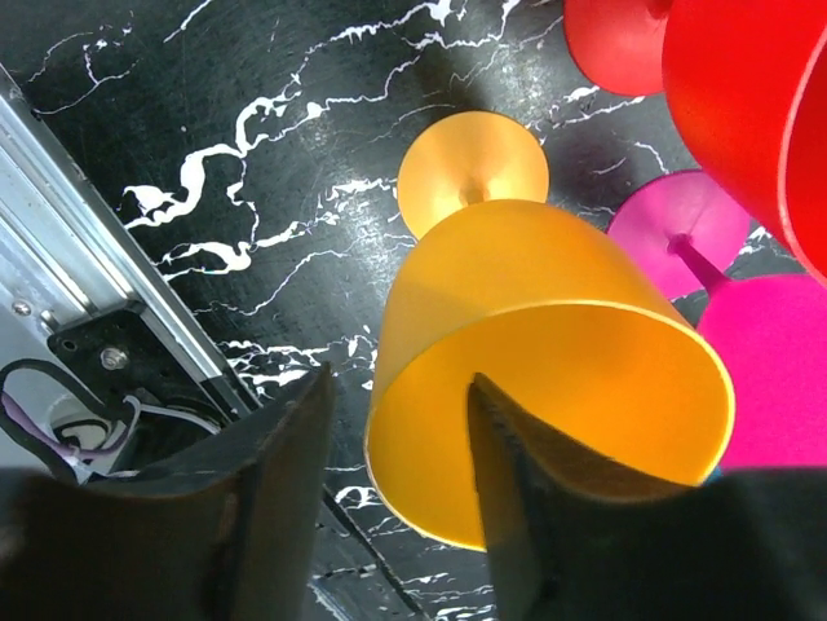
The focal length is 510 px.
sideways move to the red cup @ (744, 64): 0.060m to the right.
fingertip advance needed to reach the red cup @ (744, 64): 0.006m.
